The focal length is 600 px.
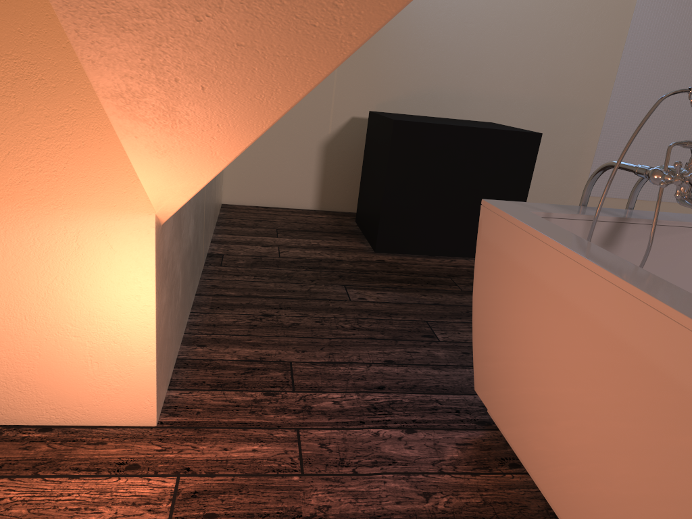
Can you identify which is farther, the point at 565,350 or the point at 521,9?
the point at 521,9

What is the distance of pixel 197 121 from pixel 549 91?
162 inches

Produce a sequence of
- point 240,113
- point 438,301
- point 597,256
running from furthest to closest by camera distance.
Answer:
point 438,301
point 597,256
point 240,113

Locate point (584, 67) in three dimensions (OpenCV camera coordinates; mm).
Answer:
(1763, -1600, 4432)

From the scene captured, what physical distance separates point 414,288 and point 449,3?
2.33 meters

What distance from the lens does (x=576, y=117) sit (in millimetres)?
4558

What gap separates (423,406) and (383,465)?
0.35 m

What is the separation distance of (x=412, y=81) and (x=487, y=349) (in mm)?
3079

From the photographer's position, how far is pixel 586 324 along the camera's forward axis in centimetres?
119

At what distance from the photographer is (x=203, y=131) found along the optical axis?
95 centimetres

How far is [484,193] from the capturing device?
3506mm

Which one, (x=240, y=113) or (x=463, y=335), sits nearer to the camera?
(x=240, y=113)

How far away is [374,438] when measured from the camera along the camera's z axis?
1707 millimetres

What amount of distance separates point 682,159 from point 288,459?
4524 mm

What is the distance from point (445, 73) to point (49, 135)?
3.51 m

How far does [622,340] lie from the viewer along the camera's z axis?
107 centimetres

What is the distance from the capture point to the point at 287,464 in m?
1.56

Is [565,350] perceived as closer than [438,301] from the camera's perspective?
Yes

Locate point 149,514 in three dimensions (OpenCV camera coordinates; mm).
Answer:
(-441, 519, 1344)

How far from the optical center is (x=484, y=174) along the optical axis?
3463 mm

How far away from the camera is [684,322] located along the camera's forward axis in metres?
0.92

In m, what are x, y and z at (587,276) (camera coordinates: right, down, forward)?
(0.48, -0.01, 1.19)

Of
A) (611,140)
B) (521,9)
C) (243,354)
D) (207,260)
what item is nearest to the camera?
(243,354)
